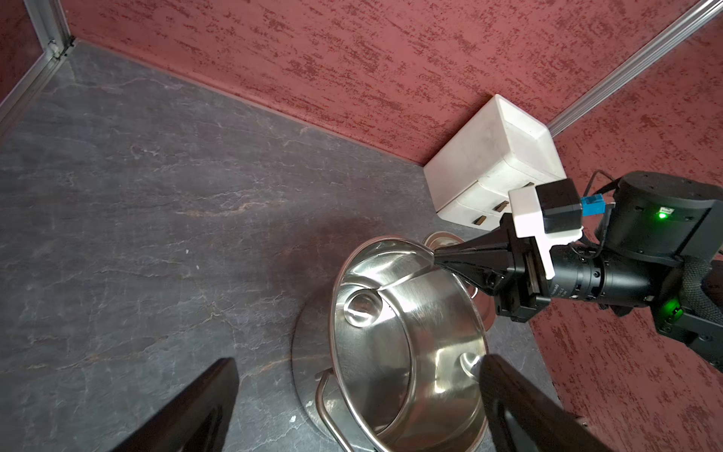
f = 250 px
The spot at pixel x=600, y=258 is 34.8 cm above the table.
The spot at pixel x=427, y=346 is 4.2 cm above the table.
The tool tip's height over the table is 33.8 cm.
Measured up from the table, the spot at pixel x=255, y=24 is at 14.7 cm.
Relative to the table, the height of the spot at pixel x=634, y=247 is 37.5 cm.
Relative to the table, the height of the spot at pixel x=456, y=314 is 12.8 cm.
